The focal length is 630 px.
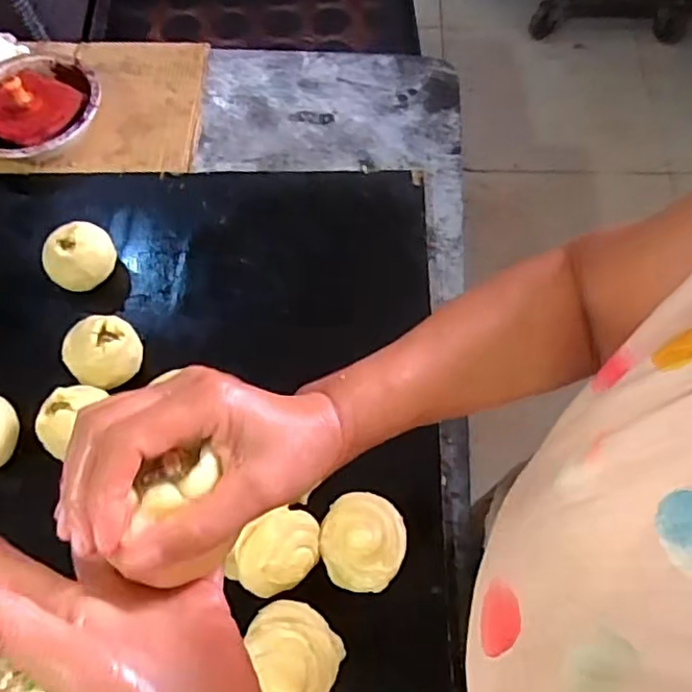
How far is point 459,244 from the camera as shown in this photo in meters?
0.795

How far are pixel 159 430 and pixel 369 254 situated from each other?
1.804 feet

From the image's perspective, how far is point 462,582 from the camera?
609 mm

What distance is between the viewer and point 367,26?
1.198m

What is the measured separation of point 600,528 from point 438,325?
5.66 inches

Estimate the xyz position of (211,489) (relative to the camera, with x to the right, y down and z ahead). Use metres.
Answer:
(-0.058, 0.062, 0.272)

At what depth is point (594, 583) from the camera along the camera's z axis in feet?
0.910

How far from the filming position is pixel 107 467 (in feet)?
0.835

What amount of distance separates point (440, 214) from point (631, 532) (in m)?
0.595

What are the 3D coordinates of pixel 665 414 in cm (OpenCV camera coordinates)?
(13.2, 2.8, 26.1)

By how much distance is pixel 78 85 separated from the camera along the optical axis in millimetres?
860

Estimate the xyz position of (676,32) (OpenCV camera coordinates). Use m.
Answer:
(1.079, -1.022, 2.057)

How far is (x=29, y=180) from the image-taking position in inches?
32.46

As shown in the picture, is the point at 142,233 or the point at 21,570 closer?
the point at 21,570

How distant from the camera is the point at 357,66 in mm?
942

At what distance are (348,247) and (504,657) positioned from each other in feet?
1.823

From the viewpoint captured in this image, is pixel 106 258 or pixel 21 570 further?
pixel 106 258

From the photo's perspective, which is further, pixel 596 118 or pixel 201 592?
pixel 596 118

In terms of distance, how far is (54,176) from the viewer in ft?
2.735

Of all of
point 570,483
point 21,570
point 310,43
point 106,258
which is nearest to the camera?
point 21,570

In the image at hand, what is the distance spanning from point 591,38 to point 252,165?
66.86 inches

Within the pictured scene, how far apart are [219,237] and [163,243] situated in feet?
0.228

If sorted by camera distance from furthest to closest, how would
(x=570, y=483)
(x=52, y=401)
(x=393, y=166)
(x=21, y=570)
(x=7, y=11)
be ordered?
(x=7, y=11)
(x=393, y=166)
(x=52, y=401)
(x=570, y=483)
(x=21, y=570)
